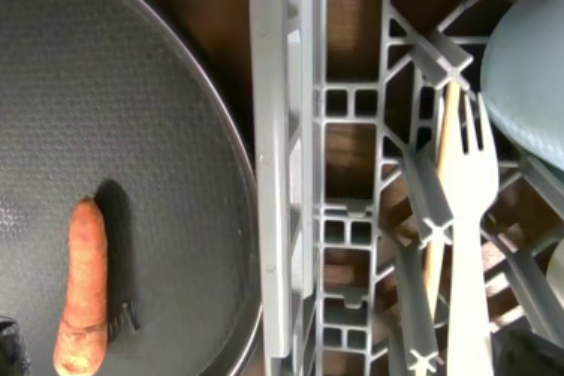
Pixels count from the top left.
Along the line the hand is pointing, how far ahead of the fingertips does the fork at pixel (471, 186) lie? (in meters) About 0.115 m, forward only.
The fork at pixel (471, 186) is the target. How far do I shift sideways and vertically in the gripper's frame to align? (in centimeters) The in-plane displacement from the gripper axis to the fork at pixel (471, 186) amounts to 9.2 cm right and 2.0 cm down.
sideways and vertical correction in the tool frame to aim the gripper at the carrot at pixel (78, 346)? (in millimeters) It's 112 mm left and 153 mm down in the gripper's frame.
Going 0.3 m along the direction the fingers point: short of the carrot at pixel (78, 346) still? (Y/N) N
